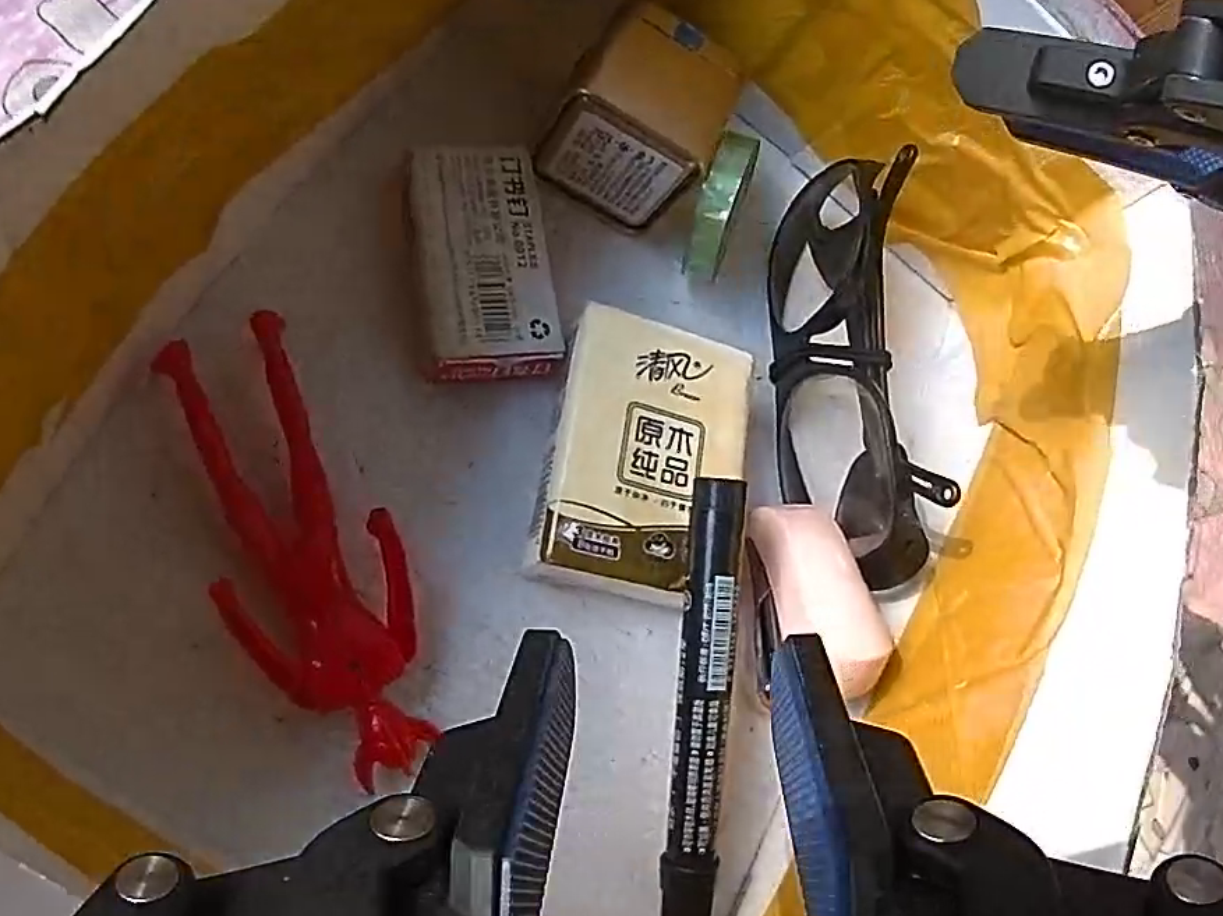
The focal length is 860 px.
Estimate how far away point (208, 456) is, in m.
0.184
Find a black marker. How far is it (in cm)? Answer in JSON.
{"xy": [704, 718], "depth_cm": 20.5}
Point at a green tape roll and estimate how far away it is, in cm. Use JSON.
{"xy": [721, 202], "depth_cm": 24.2}
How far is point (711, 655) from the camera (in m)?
0.207
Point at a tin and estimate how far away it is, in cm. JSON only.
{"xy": [633, 119], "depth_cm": 23.0}
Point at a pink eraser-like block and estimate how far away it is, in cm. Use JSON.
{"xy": [823, 593], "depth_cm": 23.0}
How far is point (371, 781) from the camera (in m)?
0.182
